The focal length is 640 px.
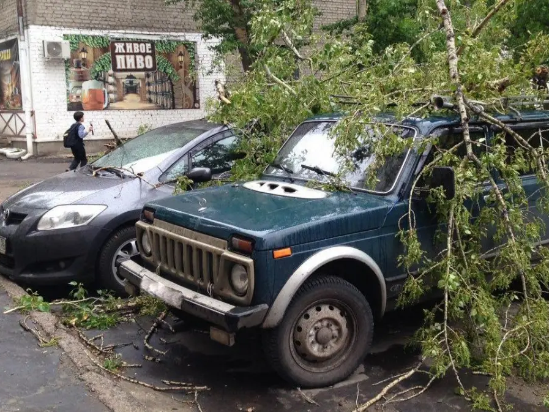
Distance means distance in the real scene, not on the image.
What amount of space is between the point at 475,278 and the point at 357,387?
3.83 feet

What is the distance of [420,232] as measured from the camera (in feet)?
15.7

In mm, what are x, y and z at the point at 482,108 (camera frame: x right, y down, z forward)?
(1717, -808, 5251)

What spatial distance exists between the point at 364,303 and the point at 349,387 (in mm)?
586

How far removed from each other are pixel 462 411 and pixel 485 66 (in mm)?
3132

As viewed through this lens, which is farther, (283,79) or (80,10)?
(80,10)

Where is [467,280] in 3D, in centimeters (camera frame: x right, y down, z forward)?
(138, 53, 456)

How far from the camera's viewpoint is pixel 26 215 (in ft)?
20.0

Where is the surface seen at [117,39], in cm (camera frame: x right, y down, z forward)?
(-516, -547, 2142)

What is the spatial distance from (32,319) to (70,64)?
55.7 ft

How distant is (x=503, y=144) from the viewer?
4.94m

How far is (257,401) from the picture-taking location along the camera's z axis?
14.0ft

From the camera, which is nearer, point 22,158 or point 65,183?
point 65,183

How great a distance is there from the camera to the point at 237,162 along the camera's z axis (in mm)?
6444

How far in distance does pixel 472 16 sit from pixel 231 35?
35.0 feet

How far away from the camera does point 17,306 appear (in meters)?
5.80

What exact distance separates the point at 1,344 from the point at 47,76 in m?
17.2

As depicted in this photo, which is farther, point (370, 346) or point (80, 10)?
point (80, 10)

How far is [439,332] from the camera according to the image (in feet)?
15.0

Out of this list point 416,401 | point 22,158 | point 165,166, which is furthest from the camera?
point 22,158

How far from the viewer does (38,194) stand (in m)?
6.40

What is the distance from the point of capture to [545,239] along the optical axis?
224 inches

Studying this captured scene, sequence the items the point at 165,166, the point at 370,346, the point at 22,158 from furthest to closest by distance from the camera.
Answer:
the point at 22,158 > the point at 165,166 > the point at 370,346
